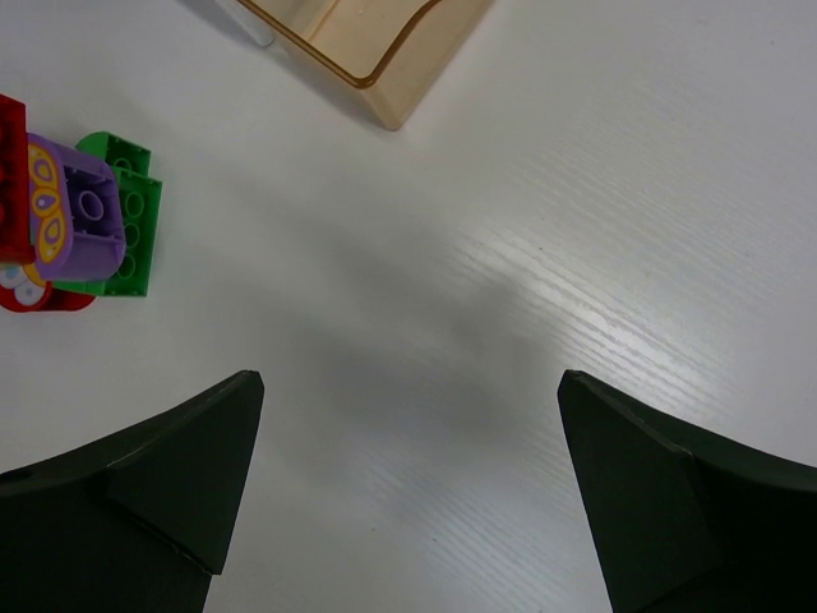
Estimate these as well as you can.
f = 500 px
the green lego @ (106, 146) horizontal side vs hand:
left
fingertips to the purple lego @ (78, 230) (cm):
16.9
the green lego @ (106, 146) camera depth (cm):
23.8
